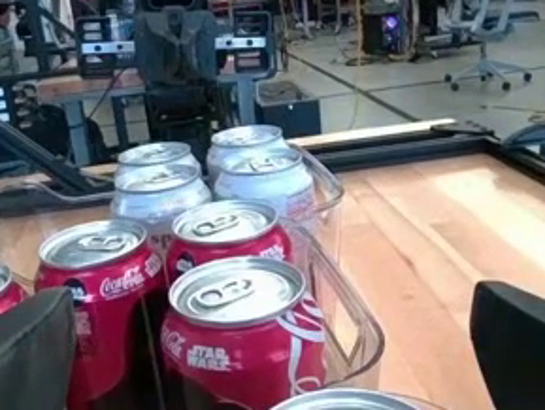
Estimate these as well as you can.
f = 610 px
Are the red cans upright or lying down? Upright
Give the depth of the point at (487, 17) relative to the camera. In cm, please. approx. 490.6 centimetres
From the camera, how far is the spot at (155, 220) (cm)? approx. 35.0 centimetres
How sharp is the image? Slightly soft and grainy
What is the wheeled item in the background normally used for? Sitting on
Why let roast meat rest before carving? Resting helps the meat keep more of its juices when it is cut.
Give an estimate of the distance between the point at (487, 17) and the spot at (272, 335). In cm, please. approx. 516.6 centimetres
